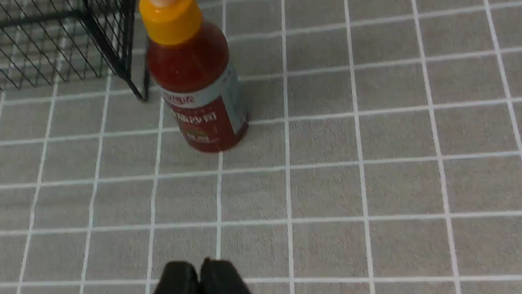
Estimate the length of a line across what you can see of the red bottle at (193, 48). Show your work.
True span ≈ 5.0 cm
Opposite edges: (149, 72), (223, 33)
Apparent span = sqrt((223 - 149)^2 + (72 - 33)^2) = 84 px
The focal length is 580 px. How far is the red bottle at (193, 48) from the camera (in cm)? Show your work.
Distance from the camera = focal length * true span / apparent span = 580 * 5.0 / 84 = 34.5 cm
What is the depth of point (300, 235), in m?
0.385
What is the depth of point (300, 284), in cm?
37.2
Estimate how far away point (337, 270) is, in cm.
36.9
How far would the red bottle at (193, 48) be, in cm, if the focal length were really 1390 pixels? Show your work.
Distance from the camera = focal length * true span / apparent span = 1390 * 5.0 / 84 = 82.7 cm
